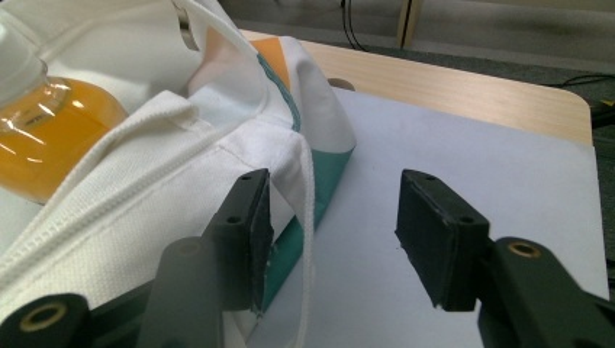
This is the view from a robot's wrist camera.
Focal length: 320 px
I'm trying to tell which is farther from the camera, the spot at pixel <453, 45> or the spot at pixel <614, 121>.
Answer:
spot at pixel <453, 45>
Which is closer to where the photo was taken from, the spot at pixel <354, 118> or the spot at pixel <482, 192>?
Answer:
spot at pixel <482, 192>
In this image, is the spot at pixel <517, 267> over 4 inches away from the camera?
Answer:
No
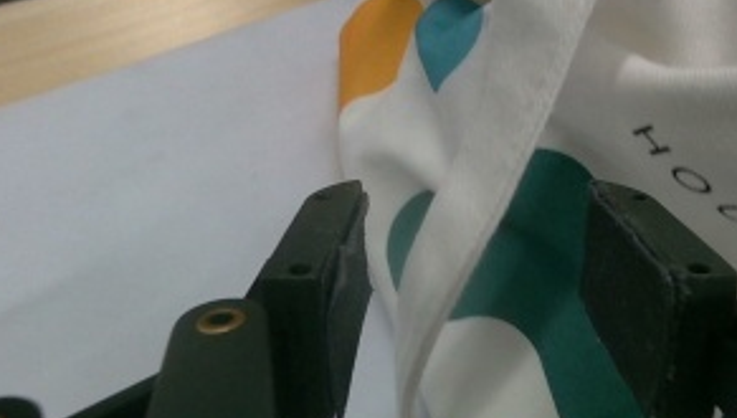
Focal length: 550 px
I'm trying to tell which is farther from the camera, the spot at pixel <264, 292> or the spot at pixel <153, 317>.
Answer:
spot at pixel <153, 317>
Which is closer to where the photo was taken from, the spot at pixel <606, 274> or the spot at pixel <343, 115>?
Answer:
spot at pixel <606, 274>
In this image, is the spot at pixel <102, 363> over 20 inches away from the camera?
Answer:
No
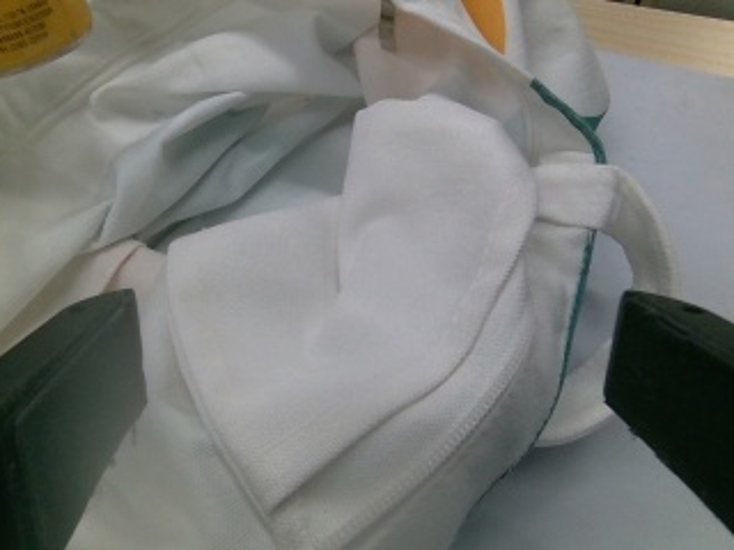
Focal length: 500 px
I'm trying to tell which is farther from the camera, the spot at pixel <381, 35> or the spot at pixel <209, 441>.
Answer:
spot at pixel <381, 35>
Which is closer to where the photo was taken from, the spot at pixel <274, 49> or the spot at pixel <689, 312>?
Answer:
spot at pixel <689, 312>
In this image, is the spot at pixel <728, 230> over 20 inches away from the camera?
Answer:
No
